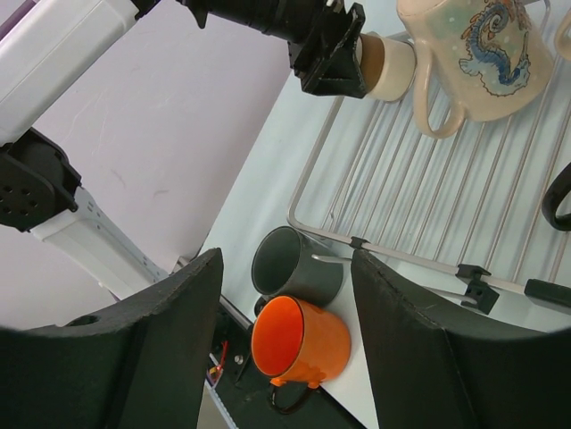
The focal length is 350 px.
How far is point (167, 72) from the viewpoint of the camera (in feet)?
2.43

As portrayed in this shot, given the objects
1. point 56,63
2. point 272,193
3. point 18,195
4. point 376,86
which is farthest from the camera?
point 272,193

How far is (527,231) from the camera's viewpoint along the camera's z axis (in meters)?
0.32

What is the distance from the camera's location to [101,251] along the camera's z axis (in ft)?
1.35

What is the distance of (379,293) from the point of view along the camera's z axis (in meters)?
0.10

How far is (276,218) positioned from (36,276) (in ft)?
1.63

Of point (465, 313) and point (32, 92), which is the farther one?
point (32, 92)

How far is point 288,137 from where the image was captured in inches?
27.94

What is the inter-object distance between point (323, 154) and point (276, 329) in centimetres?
31.3

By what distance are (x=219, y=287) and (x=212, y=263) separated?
1.9 centimetres

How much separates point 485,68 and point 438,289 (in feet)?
0.70

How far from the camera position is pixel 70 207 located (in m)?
0.37

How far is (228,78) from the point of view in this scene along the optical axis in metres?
0.81

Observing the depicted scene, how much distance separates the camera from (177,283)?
104 mm

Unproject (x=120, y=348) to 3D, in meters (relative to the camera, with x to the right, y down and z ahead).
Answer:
(-0.030, 0.023, 0.061)

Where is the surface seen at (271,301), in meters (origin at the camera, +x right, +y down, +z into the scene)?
(-0.021, 0.099, 0.408)

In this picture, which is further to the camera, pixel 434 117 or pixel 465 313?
pixel 434 117
